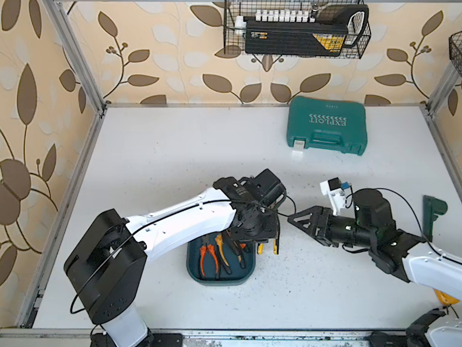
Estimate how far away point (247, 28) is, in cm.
84.3
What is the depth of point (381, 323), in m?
0.797
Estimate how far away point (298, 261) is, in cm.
89.0
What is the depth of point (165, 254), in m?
0.505
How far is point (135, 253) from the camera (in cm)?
44.6
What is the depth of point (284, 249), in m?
0.906
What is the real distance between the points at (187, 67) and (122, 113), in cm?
29.7
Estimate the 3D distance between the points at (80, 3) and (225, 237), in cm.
75.8
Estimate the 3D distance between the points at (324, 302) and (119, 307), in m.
0.536
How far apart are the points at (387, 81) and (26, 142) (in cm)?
109.7
